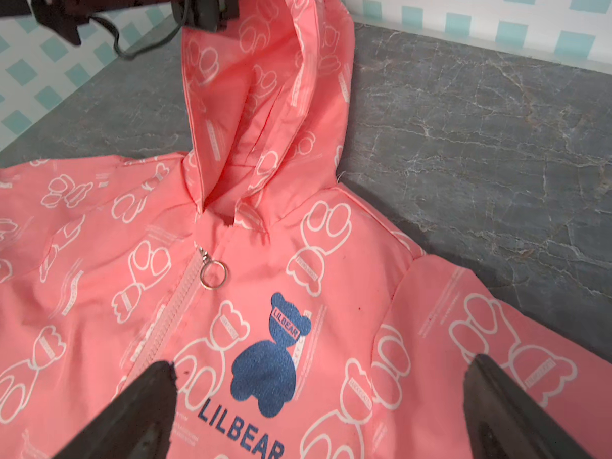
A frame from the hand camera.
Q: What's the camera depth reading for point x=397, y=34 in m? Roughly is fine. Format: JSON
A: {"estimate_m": 0.41}
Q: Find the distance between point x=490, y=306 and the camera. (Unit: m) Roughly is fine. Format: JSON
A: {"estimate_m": 0.22}
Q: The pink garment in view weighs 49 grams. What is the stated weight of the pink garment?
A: 49 grams
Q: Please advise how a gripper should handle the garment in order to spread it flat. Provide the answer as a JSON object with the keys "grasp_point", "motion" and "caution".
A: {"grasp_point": "a loose edge of the hood fabric", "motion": "lift gently, draw the fabric outward and lower it onto the surface", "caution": "avoid pulling on the zipper ring or stretching the fabric"}
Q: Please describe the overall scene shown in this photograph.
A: A pink hooded garment with white outline patterns and a dark blue bear print is spread across a dark grey surface. A dark gripper is near the raised hood at the upper left, and blurred dark fingers appear at the bottom edge. A border of pale and teal checks is visible along the top and upper left.
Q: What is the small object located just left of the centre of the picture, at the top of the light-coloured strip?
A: It is a metal ring attached to a zipper pull.
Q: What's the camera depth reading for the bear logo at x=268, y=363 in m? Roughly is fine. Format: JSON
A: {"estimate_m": 0.25}
